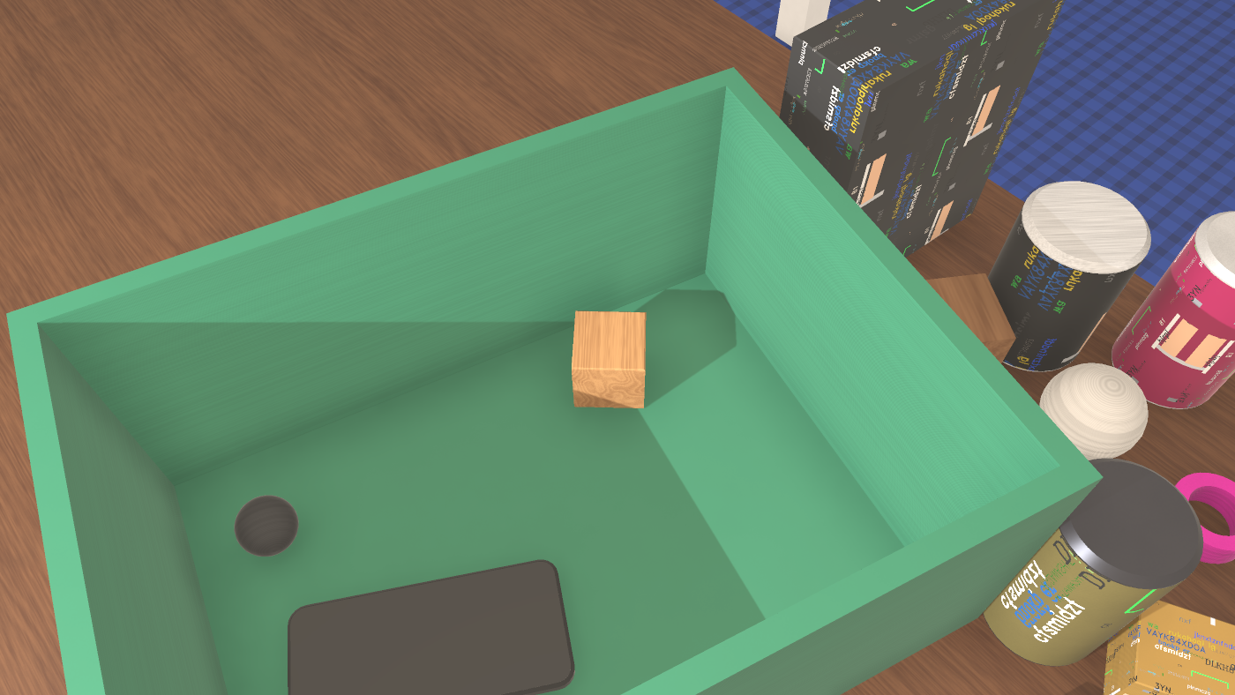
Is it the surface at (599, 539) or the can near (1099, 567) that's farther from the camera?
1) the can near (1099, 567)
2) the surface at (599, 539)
2
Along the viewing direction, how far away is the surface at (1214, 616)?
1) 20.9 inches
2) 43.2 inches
1
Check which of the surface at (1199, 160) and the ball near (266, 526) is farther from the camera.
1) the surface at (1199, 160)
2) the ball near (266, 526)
1
